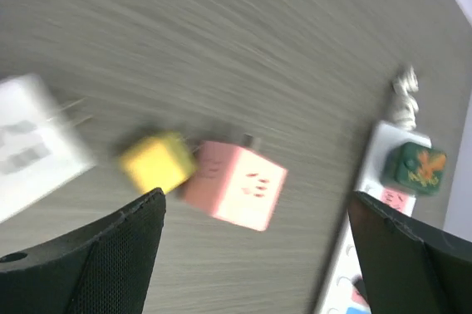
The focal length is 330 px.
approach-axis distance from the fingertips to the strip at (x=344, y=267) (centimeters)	7.7
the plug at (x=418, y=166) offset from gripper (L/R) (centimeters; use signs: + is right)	+18.9
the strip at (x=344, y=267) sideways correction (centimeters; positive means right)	+10.5
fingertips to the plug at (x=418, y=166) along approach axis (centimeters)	16.0
